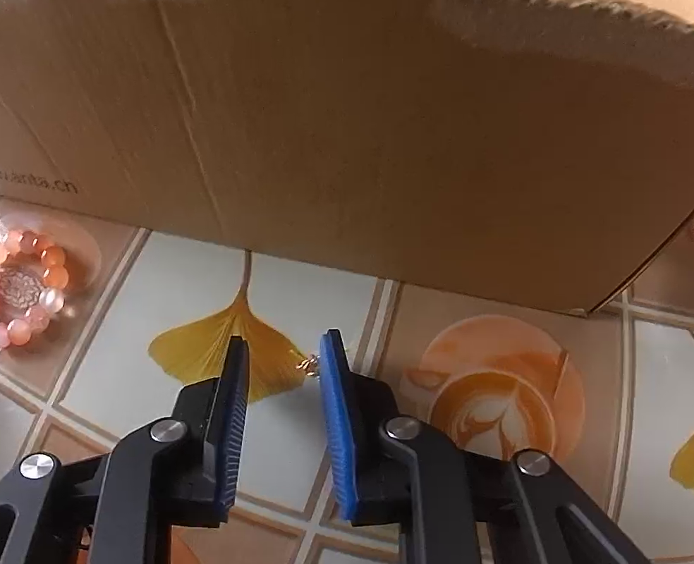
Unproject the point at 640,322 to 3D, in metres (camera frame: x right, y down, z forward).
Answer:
(0.118, 0.019, 0.144)

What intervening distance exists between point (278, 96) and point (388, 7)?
3.3 cm

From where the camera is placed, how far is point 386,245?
132 mm

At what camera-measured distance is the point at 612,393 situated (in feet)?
0.433

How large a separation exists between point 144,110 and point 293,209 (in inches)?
2.00

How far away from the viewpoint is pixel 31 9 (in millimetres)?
66

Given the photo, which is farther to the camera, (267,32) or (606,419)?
(606,419)

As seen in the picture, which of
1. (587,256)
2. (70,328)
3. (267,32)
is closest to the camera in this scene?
(267,32)

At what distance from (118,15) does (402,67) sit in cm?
6.0

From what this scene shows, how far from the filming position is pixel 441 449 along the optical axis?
7.6 cm

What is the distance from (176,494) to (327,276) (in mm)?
96

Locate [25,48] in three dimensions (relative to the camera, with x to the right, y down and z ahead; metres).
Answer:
(-0.081, -0.060, 0.077)

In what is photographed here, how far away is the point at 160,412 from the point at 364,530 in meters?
0.072

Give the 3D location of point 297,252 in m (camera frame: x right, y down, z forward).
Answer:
(-0.017, -0.010, 0.146)

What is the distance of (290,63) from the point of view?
0.077 meters

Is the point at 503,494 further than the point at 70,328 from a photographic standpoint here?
No

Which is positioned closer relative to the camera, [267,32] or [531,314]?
[267,32]

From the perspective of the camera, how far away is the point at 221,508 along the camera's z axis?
0.067 metres

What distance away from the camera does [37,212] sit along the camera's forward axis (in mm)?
158

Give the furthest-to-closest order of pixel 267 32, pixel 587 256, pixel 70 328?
pixel 70 328
pixel 587 256
pixel 267 32

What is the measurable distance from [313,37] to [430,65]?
0.074 feet

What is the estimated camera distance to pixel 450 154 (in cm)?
9.2

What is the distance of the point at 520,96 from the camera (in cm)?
7.4
